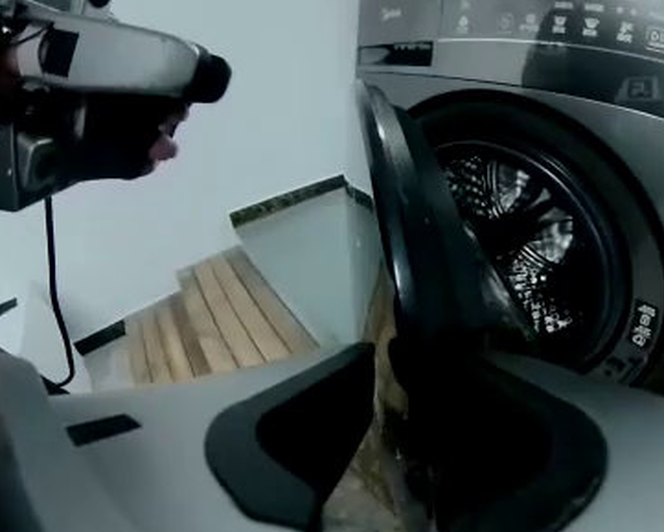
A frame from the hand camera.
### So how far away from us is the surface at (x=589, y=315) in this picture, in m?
approximately 0.218 m

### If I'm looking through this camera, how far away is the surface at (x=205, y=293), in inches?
approximately 48.0 in

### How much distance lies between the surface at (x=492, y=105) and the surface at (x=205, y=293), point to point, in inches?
approximately 49.5 in

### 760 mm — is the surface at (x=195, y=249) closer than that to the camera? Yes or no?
no

